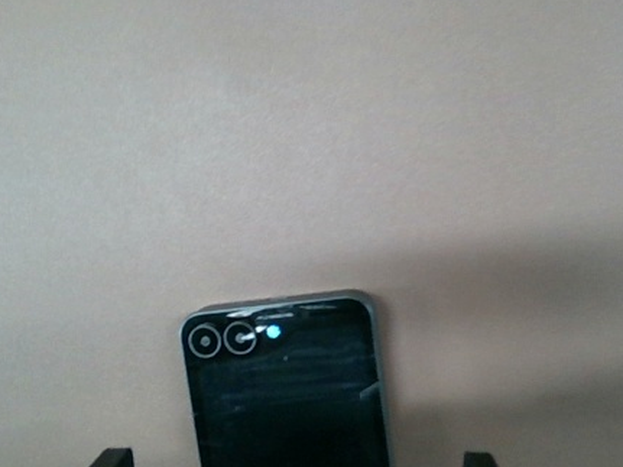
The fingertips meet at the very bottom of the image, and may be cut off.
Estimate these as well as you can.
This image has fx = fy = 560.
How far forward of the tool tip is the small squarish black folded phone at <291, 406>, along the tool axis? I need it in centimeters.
4.7 cm.

